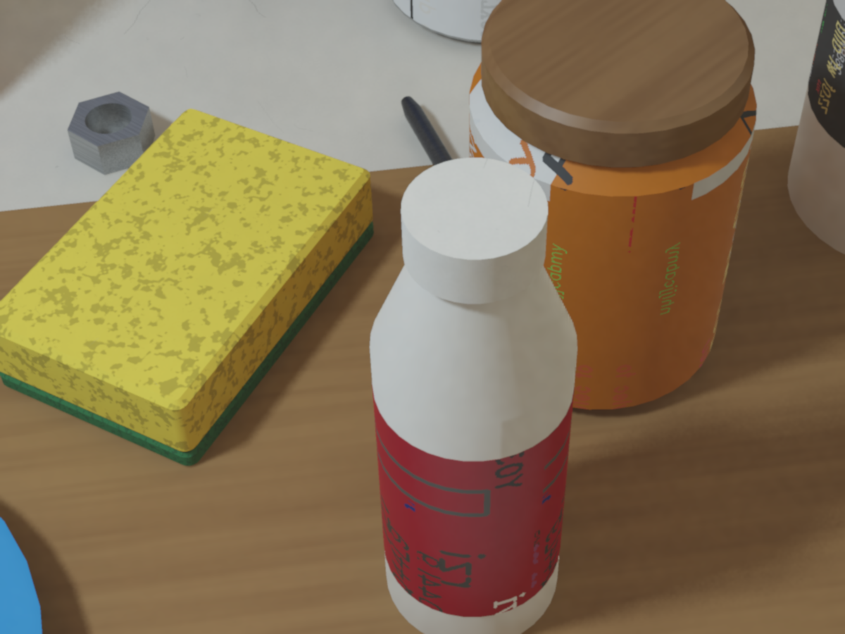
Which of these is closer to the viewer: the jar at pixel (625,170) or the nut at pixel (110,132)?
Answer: the jar
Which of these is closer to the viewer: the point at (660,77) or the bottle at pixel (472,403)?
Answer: the bottle at pixel (472,403)
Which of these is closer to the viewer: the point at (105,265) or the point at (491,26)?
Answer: the point at (491,26)
